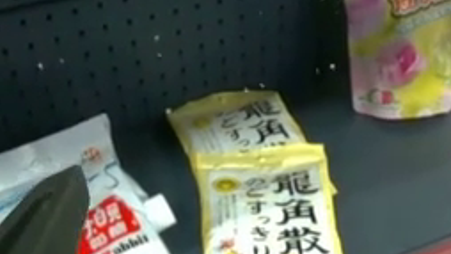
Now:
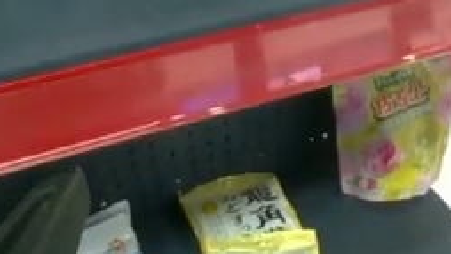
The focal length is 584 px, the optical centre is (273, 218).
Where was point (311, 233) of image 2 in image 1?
[319, 148]
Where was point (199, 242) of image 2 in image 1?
[189, 158]
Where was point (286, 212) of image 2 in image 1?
[290, 127]
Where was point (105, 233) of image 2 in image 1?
[79, 141]
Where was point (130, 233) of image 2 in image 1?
[107, 142]
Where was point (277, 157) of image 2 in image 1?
[280, 73]
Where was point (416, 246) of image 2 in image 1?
[440, 165]
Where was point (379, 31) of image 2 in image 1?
out of view
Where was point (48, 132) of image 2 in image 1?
out of view
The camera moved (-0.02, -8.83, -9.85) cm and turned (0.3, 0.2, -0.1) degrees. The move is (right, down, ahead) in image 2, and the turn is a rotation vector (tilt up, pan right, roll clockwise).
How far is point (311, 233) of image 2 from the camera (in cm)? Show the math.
In image 1: (319, 148)
Lens distortion: small
Corrected for the turn = (319, 148) rotated by (-0.3, -0.2, 0.1) degrees = (317, 151)
Disparity in y = 151 − 233 = -82 px
Pixels from centre = 151 − 218 = -67 px
Depth = (focal length × move down − pixels from centre × move ahead) / disparity = (584 × (-8.83) − (-67) × (-9.85)) / (-82) = (-5156.72 − 659.95) / (-82) = -5816.67 / (-82) = 70.9 cm
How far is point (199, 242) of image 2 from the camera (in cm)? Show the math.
In image 1: (189, 158)
Lens distortion: small
Corrected for the turn = (189, 158) rotated by (-0.3, -0.2, 0.1) degrees = (187, 161)
Disparity in y = 161 − 242 = -81 px
Pixels from centre = 161 − 218 = -57 px
Depth = (focal length × move down − pixels from centre × move ahead) / disparity = (584 × (-8.83) − (-57) × (-9.85)) / (-81) = (-5156.72 − 561.45) / (-81) = -5718.17 / (-81) = 70.6 cm
